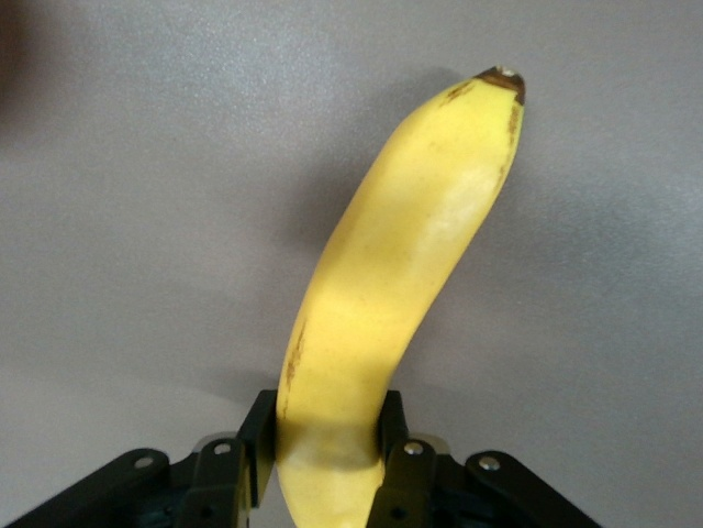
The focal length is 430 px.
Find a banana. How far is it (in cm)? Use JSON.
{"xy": [428, 191], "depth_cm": 11.3}
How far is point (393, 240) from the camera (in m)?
0.117
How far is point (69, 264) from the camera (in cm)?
16.5
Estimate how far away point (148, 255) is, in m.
0.162
